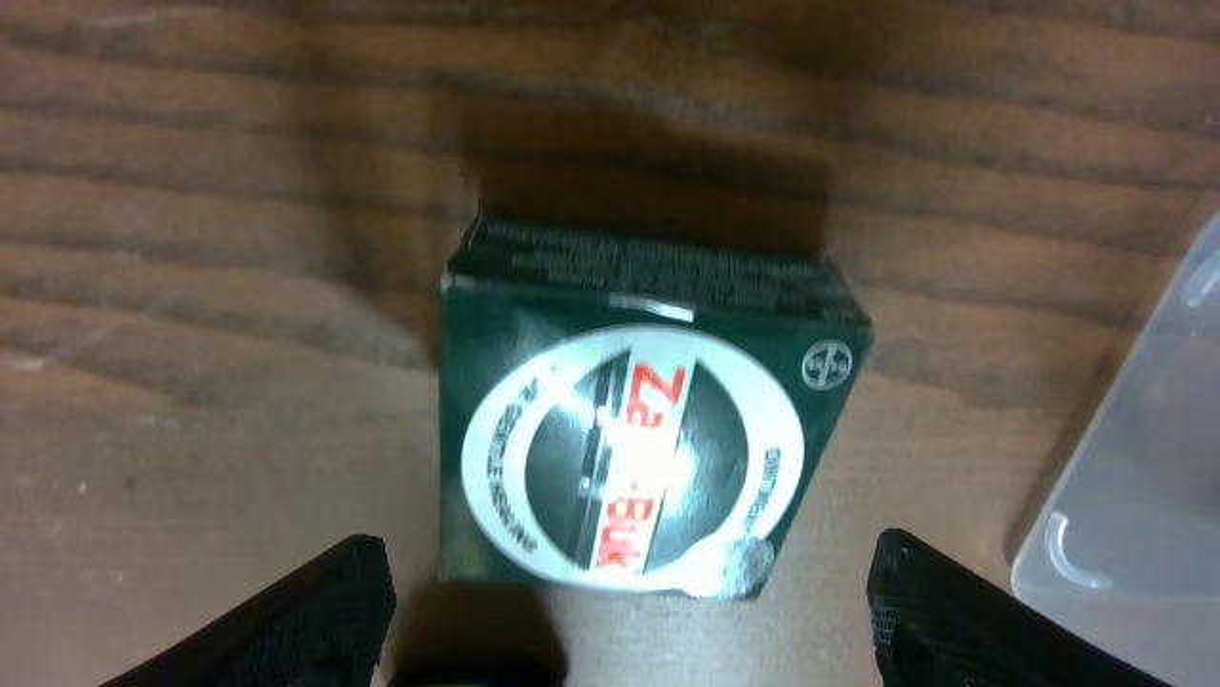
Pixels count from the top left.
Prompt: Find the true width of the green Zam-Buk box. Answer in centimetres. Format: JSON
Response: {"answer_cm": 6.1}

